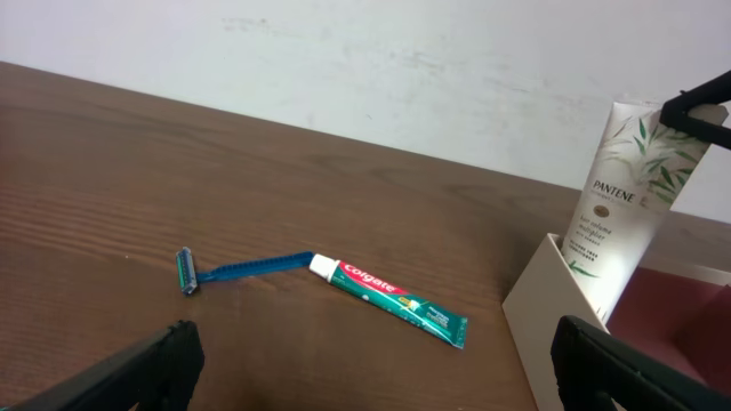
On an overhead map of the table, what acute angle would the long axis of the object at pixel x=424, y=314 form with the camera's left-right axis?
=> ~17°
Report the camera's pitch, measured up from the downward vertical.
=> ~58°
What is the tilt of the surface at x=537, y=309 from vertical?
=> ~1°
